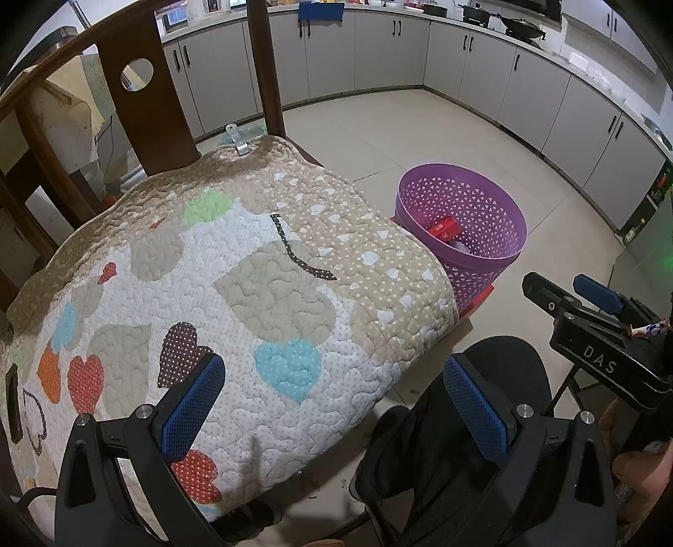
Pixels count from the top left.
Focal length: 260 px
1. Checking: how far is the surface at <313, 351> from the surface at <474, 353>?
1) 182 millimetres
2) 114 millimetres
1
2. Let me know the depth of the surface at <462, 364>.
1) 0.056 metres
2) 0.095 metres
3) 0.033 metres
2
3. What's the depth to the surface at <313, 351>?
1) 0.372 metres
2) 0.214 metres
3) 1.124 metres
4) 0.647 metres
2
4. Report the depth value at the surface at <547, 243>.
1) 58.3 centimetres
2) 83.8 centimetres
2
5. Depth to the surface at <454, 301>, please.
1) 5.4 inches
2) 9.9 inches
2
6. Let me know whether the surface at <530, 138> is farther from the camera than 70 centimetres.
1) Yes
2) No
1
